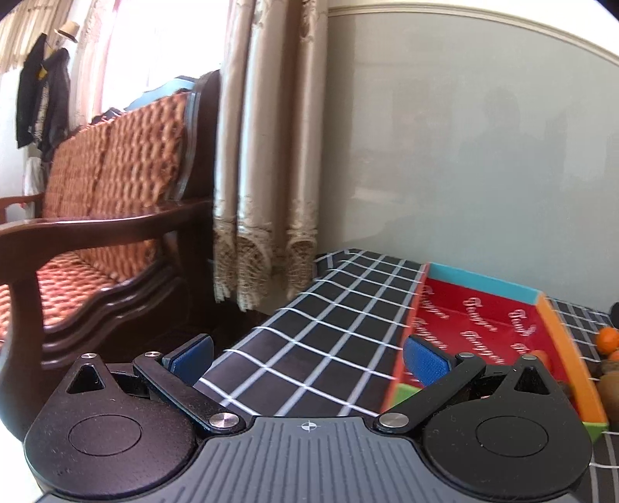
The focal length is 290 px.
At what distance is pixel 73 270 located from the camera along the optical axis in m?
0.72

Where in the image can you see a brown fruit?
(609, 383)

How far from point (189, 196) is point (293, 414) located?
0.55m

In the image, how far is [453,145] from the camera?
465mm

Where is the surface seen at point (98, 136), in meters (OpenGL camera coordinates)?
(-0.802, 0.496, -0.799)

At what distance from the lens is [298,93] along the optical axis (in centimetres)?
48.6

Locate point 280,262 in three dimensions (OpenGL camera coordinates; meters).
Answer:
(-0.062, 0.010, -0.623)

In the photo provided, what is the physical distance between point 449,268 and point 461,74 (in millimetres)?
396

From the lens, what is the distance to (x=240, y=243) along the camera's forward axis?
0.54 meters

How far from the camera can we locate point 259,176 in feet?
1.65

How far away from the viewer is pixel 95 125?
0.81 meters

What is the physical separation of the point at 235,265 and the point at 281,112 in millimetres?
314

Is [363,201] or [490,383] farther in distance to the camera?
[363,201]

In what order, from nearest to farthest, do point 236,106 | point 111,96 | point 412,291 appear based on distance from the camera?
point 412,291 → point 236,106 → point 111,96

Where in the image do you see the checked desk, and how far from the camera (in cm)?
(310, 329), 29.8 cm

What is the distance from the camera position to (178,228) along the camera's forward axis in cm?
54.3

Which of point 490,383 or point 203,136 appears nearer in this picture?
point 490,383

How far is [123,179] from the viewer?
26.43 inches

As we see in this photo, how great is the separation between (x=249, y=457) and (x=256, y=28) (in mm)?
604
